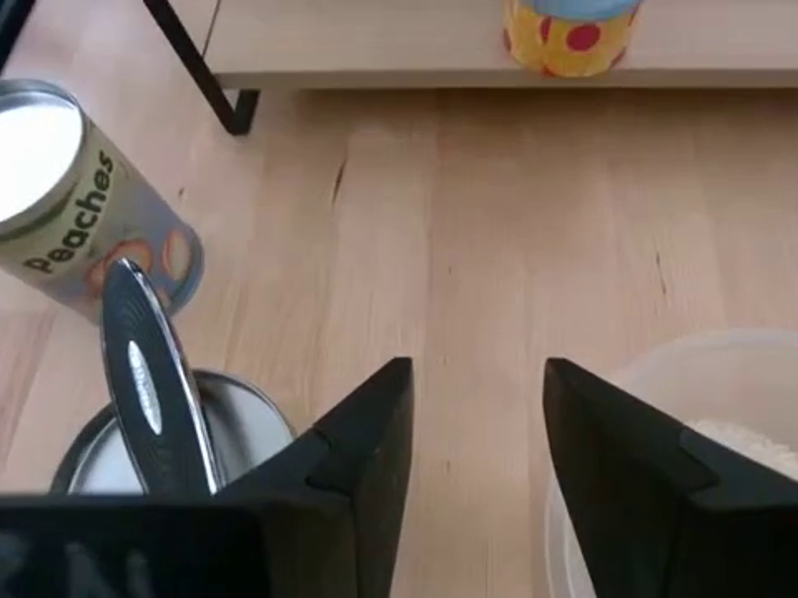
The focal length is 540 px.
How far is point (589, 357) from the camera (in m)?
0.246
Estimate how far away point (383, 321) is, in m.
0.258
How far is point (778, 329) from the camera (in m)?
0.245
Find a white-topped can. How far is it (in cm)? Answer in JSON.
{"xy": [27, 190], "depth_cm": 18.2}
